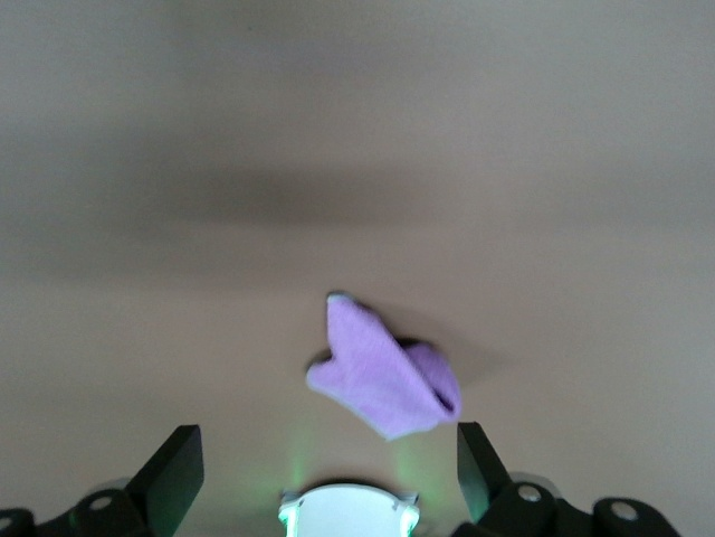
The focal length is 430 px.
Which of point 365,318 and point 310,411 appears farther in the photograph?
point 310,411

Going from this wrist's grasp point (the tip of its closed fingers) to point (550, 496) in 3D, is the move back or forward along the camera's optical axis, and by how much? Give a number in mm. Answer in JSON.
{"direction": "back", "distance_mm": 61}

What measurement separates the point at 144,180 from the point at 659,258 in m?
0.376

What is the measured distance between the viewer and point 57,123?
0.273 metres

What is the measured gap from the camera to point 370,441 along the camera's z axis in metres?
0.485

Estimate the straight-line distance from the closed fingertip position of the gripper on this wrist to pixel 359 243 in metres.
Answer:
0.178

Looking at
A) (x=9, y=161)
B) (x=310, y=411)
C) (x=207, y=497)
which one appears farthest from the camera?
(x=207, y=497)

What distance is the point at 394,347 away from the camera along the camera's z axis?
1.166 ft

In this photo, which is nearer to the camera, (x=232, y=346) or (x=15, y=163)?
(x=15, y=163)

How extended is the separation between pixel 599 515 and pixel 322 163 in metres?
0.240

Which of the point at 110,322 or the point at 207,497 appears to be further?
the point at 207,497

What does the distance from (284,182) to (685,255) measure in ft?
0.973

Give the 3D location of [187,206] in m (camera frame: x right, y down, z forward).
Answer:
(-0.124, -0.046, 0.308)

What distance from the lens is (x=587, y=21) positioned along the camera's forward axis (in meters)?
0.228

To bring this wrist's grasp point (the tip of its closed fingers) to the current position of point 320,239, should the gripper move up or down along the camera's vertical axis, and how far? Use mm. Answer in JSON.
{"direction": "up", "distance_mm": 82}

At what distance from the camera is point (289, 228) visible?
1.039 feet

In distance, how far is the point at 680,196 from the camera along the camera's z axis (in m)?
0.287

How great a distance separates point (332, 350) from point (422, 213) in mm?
151

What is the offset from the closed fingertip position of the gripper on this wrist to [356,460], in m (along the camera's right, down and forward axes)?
(0.007, 0.165, 0.346)

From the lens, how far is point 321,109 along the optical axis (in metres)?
0.262

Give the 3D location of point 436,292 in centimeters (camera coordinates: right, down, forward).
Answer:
(6.1, 1.8, 34.9)

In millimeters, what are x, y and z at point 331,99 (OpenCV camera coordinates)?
(-17, -102, 258)

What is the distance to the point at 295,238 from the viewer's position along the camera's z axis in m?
0.322

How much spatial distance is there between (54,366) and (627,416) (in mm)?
581

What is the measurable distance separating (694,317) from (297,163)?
341 mm

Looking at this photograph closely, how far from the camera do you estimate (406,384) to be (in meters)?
0.372

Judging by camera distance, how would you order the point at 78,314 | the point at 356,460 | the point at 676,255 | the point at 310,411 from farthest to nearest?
the point at 356,460 → the point at 310,411 → the point at 78,314 → the point at 676,255
